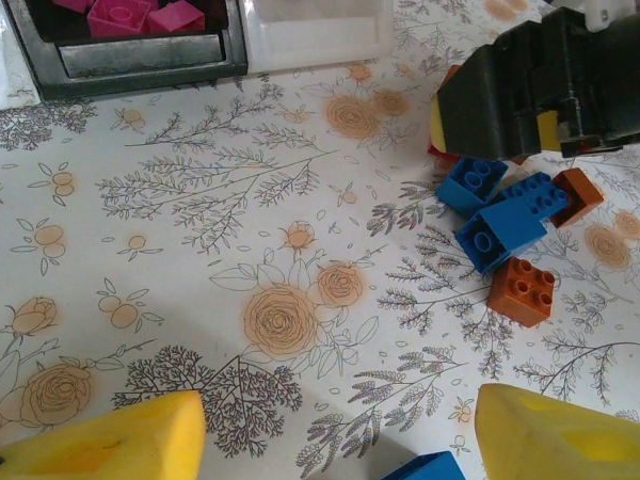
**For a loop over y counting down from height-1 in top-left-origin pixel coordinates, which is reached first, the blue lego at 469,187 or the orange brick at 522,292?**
the orange brick

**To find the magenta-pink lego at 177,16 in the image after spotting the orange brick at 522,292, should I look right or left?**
left

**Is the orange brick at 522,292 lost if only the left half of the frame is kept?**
yes

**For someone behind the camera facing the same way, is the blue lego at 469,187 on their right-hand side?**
yes

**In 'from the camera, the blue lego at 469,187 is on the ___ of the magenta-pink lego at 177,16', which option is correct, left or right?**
right

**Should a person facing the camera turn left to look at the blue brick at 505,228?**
yes

